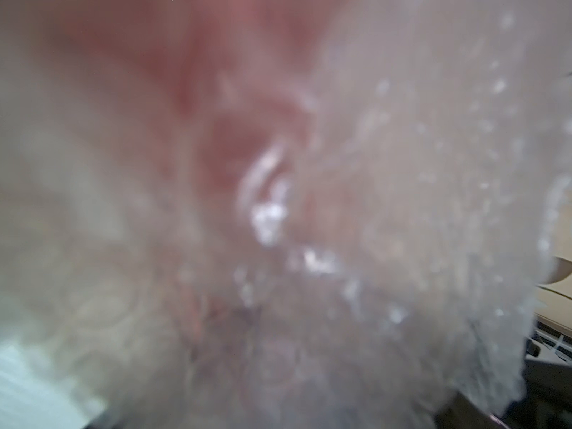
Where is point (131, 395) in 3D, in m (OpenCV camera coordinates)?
(-0.044, 0.049, 0.070)

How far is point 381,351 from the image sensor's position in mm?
81

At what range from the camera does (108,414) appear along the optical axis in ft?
0.211

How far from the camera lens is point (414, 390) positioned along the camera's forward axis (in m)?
0.074

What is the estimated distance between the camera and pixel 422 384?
72mm

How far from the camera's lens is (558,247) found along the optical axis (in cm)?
44.7

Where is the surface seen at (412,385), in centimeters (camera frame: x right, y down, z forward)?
(4.1, 5.1, 7.6)

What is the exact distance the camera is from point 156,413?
0.226 feet

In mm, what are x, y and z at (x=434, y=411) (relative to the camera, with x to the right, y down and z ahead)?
(40, 50, 64)

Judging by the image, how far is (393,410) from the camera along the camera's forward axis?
77 mm

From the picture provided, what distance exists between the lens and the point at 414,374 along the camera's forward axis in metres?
0.073

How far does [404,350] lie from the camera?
0.084 metres
